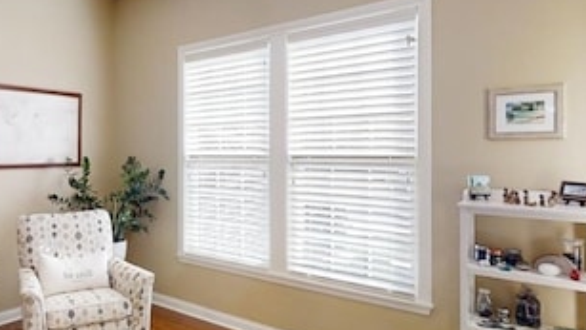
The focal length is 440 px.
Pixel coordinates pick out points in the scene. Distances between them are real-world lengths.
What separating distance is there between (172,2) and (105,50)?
838 millimetres

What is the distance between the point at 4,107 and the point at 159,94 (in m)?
1.32

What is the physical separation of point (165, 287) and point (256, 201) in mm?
1239

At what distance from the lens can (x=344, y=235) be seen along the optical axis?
3092 millimetres

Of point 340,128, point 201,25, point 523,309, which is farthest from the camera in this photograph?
point 201,25

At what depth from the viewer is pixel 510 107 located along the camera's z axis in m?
2.69

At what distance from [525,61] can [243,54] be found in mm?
1749

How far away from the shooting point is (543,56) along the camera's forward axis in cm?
265

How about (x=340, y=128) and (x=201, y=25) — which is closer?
(x=340, y=128)

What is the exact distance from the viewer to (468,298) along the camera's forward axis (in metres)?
2.51

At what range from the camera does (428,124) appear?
2.86m

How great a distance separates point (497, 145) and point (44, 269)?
272 centimetres

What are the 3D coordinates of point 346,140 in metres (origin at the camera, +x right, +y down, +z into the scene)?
(0.28, -0.15, 3.08)

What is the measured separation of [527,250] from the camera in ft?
8.64

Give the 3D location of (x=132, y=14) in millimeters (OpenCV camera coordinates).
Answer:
(-1534, -1421, 4021)

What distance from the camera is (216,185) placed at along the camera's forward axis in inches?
142

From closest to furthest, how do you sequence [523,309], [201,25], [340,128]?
[523,309]
[340,128]
[201,25]

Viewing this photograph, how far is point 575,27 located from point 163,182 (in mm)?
2834

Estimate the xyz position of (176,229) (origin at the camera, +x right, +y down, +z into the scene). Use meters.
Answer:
(-1.06, 0.58, 3.78)

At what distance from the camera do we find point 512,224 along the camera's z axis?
2660 millimetres

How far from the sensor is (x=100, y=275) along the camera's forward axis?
109 inches

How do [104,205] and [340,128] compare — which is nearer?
[340,128]
